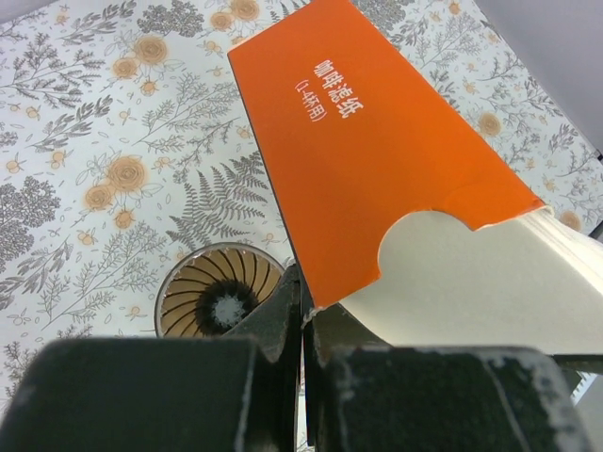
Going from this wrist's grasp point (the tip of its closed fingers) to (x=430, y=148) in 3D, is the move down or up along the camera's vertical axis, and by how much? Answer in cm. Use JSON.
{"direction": "up", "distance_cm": 4.1}

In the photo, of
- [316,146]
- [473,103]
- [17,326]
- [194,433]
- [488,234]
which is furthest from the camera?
[473,103]

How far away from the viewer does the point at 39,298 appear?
15.67 inches

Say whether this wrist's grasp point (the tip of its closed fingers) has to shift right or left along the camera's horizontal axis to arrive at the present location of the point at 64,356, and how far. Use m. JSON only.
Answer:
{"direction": "left", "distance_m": 0.020}

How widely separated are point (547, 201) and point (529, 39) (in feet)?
0.948

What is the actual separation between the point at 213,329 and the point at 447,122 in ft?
0.964

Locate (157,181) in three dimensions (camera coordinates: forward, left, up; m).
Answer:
(0.450, 0.183, 0.056)

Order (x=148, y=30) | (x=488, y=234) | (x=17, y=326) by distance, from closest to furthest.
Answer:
(x=488, y=234) → (x=17, y=326) → (x=148, y=30)

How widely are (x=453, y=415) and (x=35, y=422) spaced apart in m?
0.033

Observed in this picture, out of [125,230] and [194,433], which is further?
[125,230]

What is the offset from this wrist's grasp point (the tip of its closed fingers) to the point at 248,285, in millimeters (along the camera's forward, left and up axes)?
(192, 52, -35)

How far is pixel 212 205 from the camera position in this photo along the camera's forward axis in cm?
46.0

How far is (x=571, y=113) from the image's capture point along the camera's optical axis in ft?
2.077

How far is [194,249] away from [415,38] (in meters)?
0.470

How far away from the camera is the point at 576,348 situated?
0.102 meters

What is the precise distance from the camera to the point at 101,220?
42.7cm

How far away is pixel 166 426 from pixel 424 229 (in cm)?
7.7

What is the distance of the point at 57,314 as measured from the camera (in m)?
0.399

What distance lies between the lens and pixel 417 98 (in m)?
0.109

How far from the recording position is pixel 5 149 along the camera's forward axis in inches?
16.48

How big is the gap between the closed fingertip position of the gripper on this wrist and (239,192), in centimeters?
33.8

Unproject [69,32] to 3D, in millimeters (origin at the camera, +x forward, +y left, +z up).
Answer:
(460, 300, 245)

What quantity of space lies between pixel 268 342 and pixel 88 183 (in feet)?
1.449

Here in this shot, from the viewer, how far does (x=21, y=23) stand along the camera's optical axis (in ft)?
1.471

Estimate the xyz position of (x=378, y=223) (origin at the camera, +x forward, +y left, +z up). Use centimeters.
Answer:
(9.5, -1.8, 0.1)

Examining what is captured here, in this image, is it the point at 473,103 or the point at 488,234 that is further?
the point at 473,103

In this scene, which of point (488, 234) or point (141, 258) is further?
point (141, 258)
